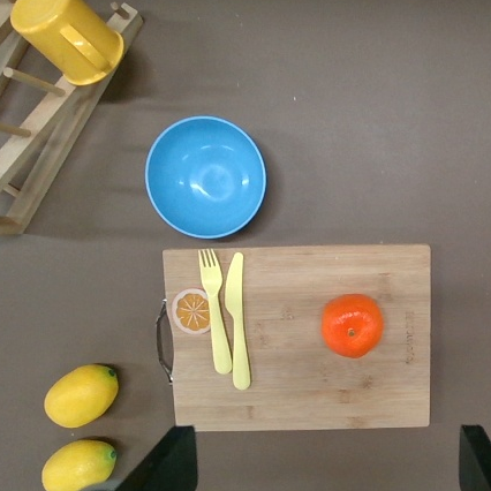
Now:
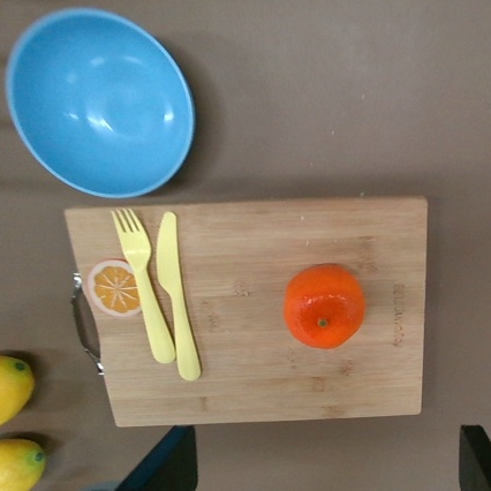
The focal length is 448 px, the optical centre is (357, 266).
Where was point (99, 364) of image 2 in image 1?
[170, 375]
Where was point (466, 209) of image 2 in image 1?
[460, 254]
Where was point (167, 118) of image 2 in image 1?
[244, 185]
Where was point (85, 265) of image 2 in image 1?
[172, 292]
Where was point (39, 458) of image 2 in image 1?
[113, 455]
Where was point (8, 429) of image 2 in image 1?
[90, 432]
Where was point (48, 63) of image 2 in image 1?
[172, 149]
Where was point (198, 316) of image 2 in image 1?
[252, 335]
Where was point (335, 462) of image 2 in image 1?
[357, 474]
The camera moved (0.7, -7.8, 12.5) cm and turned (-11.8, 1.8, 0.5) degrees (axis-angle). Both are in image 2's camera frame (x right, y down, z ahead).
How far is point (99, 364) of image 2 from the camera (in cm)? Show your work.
In image 1: (170, 375)
Lens distortion: small
With the camera's turn undone = (170, 375) rotated by (11.8, -1.8, -0.5) degrees = (159, 283)
Disparity in y = 283 - 364 = -81 px
Pixels from centre = 283 - 266 = 17 px
Depth = (focal length * move down - pixels from centre * move ahead) / disparity = (448 * (-7.8) - 17 * 12.5) / (-81) = (-3494.4 - 212.5) / (-81) = -3706.9 / (-81) = 45.8 cm
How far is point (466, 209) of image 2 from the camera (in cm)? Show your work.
In image 1: (460, 254)
Lens distortion: small
With the camera's turn undone = (460, 254) rotated by (11.8, -1.8, -0.5) degrees = (447, 159)
Disparity in y = 159 - 209 = -50 px
Pixels from centre = 159 - 266 = -107 px
Depth = (focal length * move down - pixels from centre * move ahead) / disparity = (448 * (-7.8) - (-107) * 12.5) / (-50) = (-3494.4 - (-1337.5)) / (-50) = -2156.9 / (-50) = 43.1 cm
